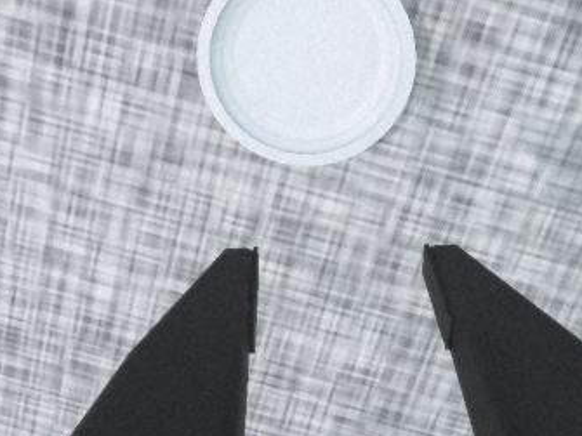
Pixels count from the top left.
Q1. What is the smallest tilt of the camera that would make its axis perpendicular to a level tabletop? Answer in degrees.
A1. 24°

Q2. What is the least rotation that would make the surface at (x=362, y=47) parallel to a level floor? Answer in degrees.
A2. 0°

